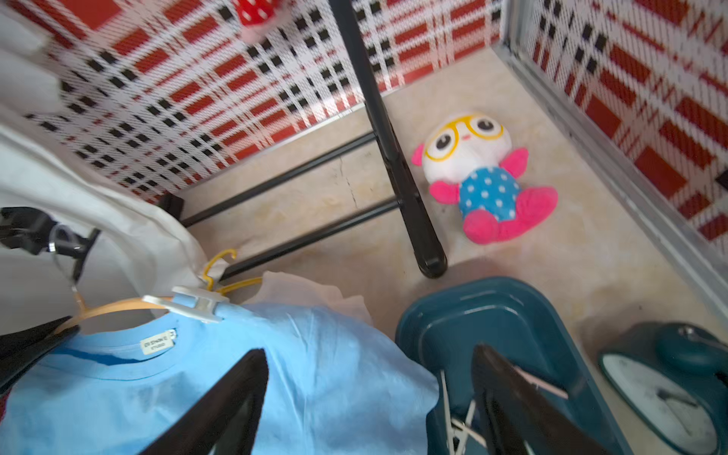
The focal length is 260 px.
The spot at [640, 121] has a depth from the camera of 35.4 centimetres.
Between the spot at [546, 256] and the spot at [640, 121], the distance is 22.8 centimetres.
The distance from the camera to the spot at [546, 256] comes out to 33.0 centimetres.
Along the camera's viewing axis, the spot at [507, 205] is 31.4 centimetres out.
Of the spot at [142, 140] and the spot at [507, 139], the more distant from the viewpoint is the spot at [142, 140].
